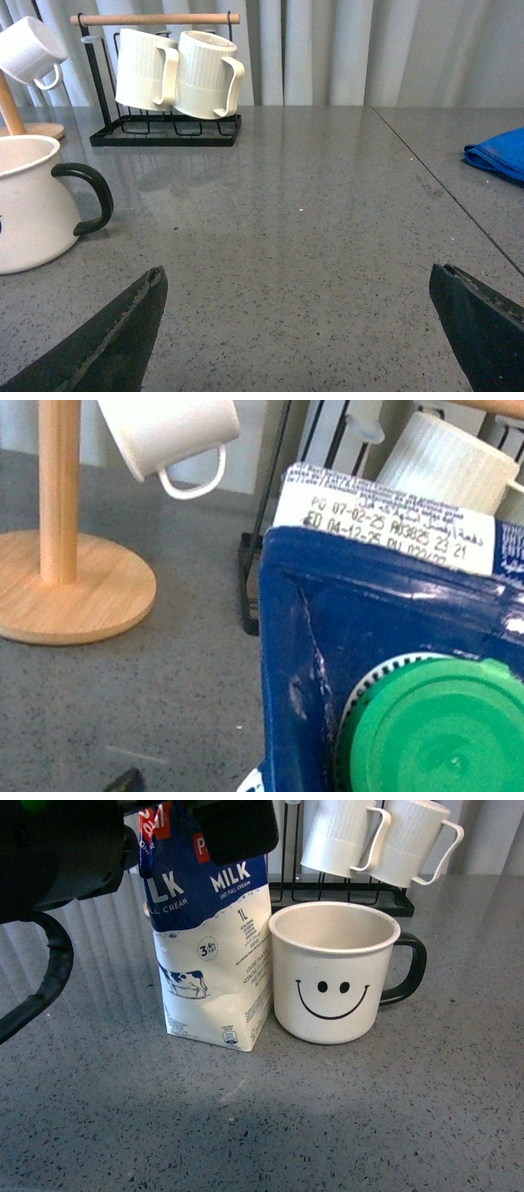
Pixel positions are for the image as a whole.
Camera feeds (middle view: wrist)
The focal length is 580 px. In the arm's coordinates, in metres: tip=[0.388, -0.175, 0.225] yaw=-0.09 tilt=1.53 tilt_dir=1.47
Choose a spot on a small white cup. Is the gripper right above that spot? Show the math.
Small white cup: at (162, 400)
Where the gripper would land: (343, 777)
Error right in the picture ≈ -0.080 m
Error up in the picture ≈ 0.258 m
Picture right, in the arm's axes = (cos(yaw), sin(yaw)) = (cos(-0.09), sin(-0.09)) = (0.996, -0.090)
Picture up, in the arm's axes = (-sin(yaw), cos(yaw)) = (0.090, 0.996)
Move = error right * picture right + error up * picture up = -0.080 * (0.996, -0.090) + 0.258 * (0.090, 0.996) = (-0.056, 0.264) m
New position = tip + move = (0.388, -0.175) + (-0.056, 0.264) = (0.332, 0.089) m
Length of the move = sqrt((-0.056)^2 + 0.264^2) = 0.270 m
Lined up (within 0.02 m)? 0.270 >= 0.02, so no
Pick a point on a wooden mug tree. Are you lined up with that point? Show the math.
Wooden mug tree: at (47, 520)
Where the gripper would land: (343, 777)
Error right in the picture ≈ -0.141 m
Error up in the picture ≈ 0.268 m
Picture right, in the arm's axes = (cos(yaw), sin(yaw)) = (cos(-0.09), sin(-0.09)) = (0.996, -0.090)
Picture up, in the arm's axes = (-sin(yaw), cos(yaw)) = (0.090, 0.996)
Move = error right * picture right + error up * picture up = -0.141 * (0.996, -0.090) + 0.268 * (0.090, 0.996) = (-0.116, 0.280) m
New position = tip + move = (0.388, -0.175) + (-0.116, 0.280) = (0.272, 0.105) m
Length of the move = sqrt((-0.116)^2 + 0.280^2) = 0.303 m
Lined up (within 0.02 m)? 0.303 >= 0.02, so no
